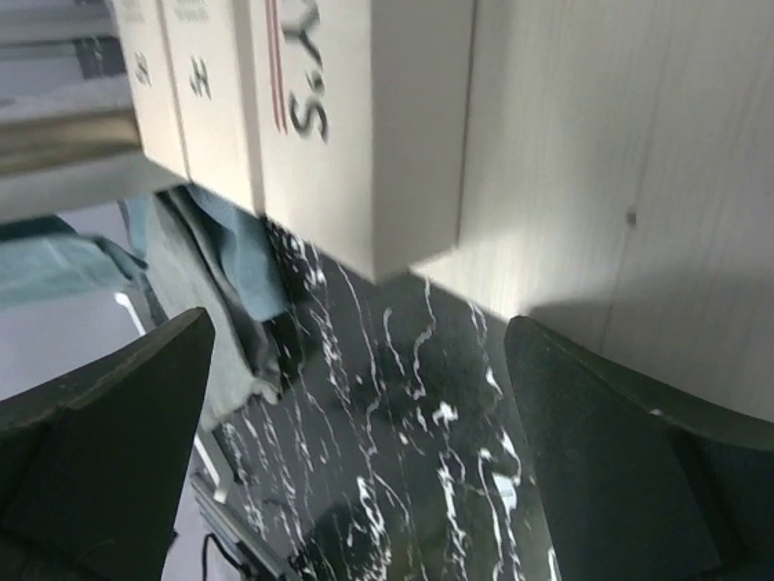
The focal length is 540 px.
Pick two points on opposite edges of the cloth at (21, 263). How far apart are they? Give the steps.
True span: about 5.5 cm
Edge pixels: (14, 222), (29, 302)
Span in pixels = sqrt((29 - 14)^2 + (302 - 222)^2) = 81 px
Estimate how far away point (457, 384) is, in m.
0.28
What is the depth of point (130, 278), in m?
0.42
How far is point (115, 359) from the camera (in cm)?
10.5
